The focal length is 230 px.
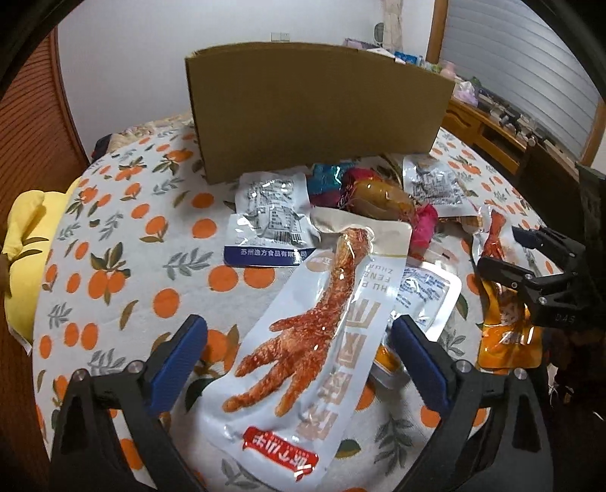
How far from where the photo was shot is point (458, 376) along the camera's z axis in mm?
59

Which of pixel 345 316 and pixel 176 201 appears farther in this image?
pixel 176 201

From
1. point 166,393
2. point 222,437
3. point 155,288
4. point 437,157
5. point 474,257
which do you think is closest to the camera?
point 166,393

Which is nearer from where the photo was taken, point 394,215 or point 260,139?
point 394,215

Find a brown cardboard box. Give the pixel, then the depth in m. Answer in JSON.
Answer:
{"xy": [314, 110], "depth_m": 0.181}

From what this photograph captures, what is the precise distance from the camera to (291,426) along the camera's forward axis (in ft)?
0.288

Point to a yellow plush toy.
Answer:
(27, 242)

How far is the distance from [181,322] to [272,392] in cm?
7.0

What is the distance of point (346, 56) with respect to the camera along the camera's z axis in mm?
141

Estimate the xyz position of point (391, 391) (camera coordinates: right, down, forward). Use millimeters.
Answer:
(51, 80, 108)

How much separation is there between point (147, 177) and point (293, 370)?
250mm

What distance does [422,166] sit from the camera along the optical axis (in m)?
0.198

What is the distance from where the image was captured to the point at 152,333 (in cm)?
11.7

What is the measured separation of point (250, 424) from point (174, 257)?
12.3cm

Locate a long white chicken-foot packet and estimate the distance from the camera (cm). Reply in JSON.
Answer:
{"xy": [318, 341], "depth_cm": 10.7}

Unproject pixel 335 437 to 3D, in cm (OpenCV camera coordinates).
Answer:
(1.6, 8.9, 8.4)

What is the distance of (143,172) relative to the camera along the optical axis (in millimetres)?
221

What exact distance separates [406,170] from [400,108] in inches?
3.17

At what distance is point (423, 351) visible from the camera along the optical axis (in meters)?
0.079

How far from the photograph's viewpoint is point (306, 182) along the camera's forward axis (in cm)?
18.8
